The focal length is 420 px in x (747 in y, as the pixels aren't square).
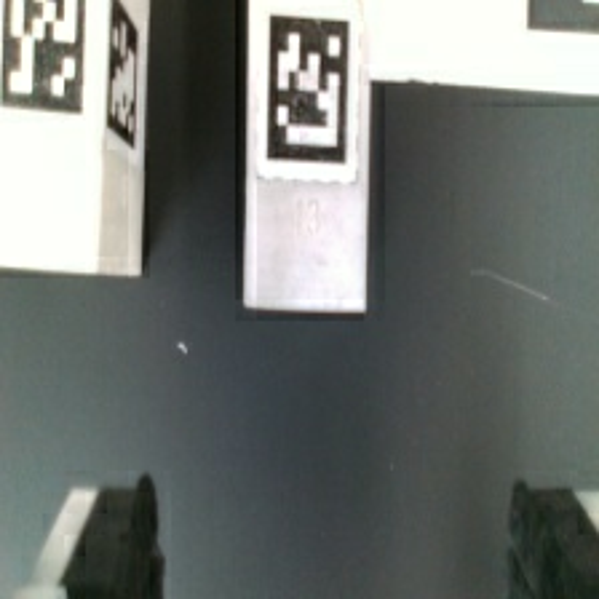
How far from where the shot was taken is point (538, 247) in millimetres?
138

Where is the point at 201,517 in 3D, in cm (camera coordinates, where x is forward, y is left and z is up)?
(13.5, 3.2, -4.0)

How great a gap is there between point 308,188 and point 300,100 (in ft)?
0.041

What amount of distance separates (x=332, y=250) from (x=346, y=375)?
37 millimetres

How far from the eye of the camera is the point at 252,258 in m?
0.105

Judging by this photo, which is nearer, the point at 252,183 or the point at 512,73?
the point at 252,183

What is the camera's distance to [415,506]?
0.449 ft

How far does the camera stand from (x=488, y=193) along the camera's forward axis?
13.7 centimetres

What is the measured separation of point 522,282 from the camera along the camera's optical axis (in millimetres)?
137

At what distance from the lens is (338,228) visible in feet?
0.346

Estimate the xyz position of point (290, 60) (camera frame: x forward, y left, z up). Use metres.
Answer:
(0.105, 0.003, 0.033)

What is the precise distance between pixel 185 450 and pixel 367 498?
5.9 cm

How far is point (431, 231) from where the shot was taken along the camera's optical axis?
0.136 metres

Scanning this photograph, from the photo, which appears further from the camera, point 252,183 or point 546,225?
point 546,225

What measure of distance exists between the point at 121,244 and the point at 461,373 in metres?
0.106

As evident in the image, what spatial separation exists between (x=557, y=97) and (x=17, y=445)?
18.3cm

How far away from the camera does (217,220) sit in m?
0.134

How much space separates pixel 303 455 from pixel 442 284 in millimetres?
55

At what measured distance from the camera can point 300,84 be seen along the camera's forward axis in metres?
0.105

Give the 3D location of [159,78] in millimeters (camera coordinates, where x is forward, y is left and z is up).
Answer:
(134, 46, 38)
